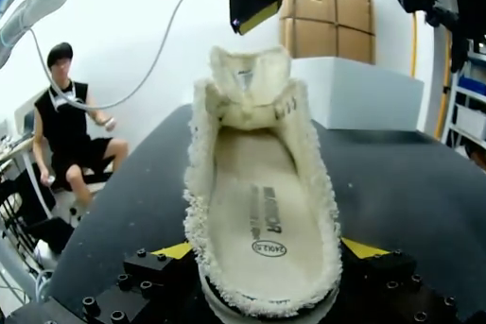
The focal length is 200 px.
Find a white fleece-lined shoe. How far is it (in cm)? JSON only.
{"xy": [262, 226], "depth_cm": 10.7}
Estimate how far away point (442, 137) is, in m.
1.553
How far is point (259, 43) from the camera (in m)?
1.264
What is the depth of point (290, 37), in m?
1.179
